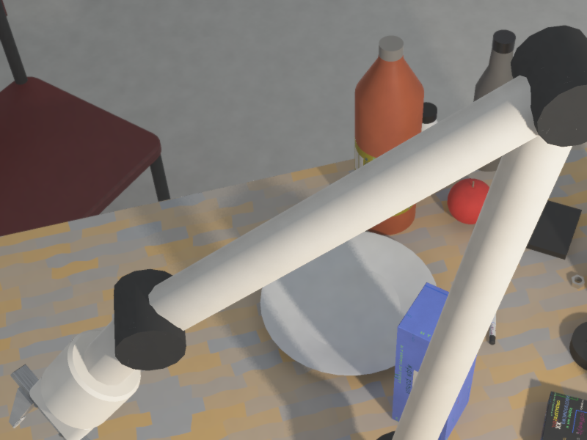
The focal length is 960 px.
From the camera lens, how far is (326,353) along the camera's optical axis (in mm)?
1231

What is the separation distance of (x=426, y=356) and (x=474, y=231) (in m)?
0.170

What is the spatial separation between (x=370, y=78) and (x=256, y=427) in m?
0.454

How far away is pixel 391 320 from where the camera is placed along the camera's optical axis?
126.6cm

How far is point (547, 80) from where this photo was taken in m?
0.614

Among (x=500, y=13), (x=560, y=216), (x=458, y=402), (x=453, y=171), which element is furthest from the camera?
(x=500, y=13)

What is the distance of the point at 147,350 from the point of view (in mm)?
741

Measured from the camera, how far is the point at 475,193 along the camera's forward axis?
1.331 m

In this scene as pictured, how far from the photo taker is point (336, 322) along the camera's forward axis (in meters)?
1.269

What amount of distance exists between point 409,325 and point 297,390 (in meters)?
0.243

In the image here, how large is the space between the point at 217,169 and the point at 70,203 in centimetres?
72.8

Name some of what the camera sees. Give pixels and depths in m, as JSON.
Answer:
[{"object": "nut", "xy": [577, 279], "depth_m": 1.296}]

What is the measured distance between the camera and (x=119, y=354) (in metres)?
0.740

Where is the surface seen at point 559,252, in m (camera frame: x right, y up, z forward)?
(0.366, -0.045, 1.319)

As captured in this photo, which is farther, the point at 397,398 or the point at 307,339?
the point at 307,339

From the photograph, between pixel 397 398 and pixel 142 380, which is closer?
pixel 397 398

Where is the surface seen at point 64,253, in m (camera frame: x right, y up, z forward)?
(-0.329, -0.048, 1.374)

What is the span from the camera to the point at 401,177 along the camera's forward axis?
0.661 m
